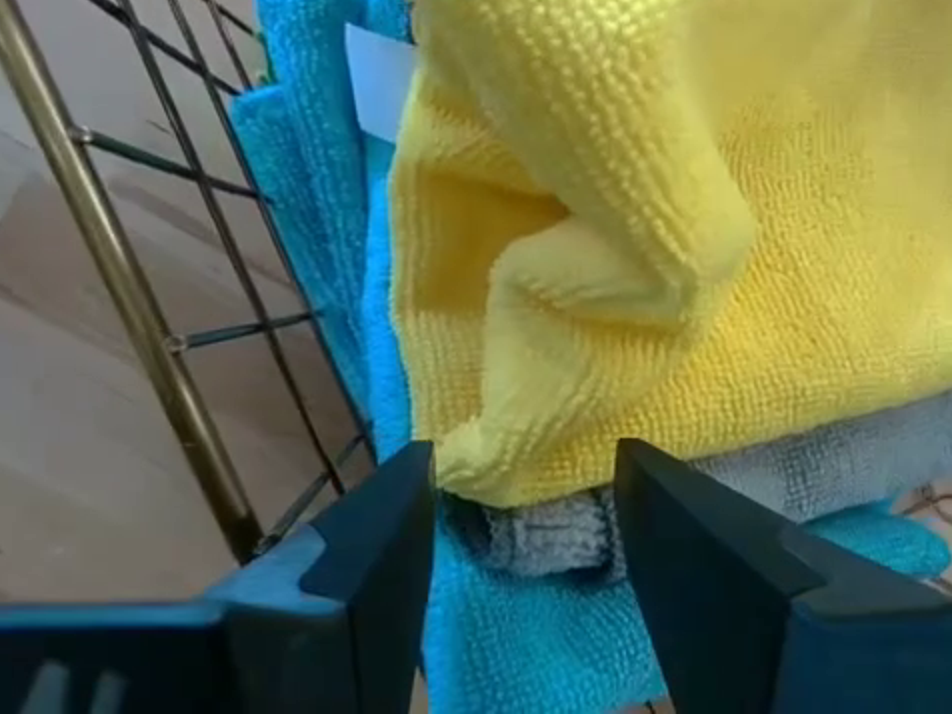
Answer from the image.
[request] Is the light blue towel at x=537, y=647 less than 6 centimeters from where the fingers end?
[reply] yep
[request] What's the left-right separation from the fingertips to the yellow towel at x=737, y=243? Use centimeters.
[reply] 3.0 right
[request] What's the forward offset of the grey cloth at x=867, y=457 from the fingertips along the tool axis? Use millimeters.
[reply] 35
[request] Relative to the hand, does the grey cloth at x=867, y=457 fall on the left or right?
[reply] right
